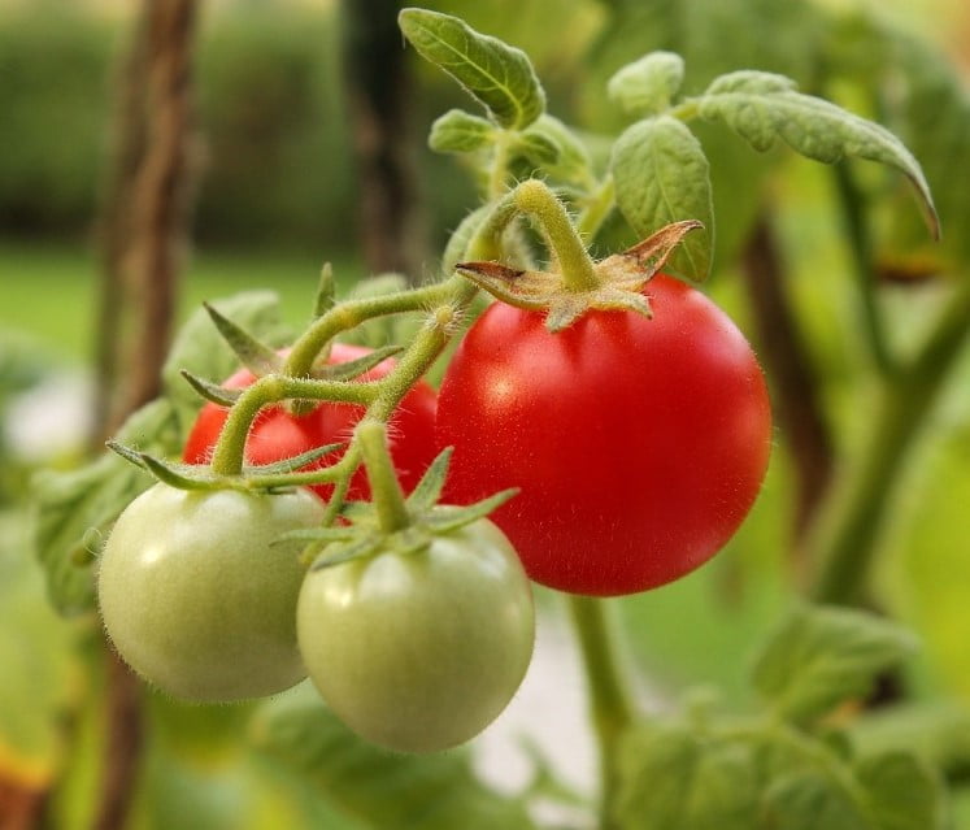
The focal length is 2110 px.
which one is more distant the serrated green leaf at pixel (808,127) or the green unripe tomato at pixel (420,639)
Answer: the serrated green leaf
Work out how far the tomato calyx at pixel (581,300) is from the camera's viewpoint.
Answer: about 9.0 in
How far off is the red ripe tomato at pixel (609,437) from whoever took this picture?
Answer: about 8.9 in
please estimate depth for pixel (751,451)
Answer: about 9.2 in
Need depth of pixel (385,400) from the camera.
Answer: about 8.8 in
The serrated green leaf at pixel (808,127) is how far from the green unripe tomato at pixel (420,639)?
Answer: about 3.1 in
